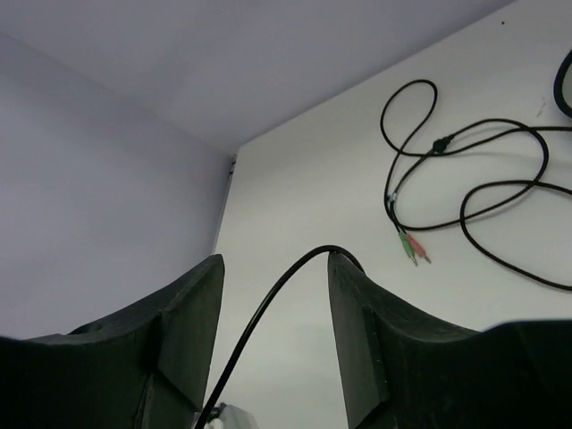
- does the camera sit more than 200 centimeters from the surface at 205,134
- No.
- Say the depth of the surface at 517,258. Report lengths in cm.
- 34.9 centimeters or so.
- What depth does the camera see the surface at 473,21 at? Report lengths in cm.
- The depth is 49.8 centimeters.
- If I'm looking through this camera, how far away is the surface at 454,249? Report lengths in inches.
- Close to 15.7 inches.
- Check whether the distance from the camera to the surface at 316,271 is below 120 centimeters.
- Yes.
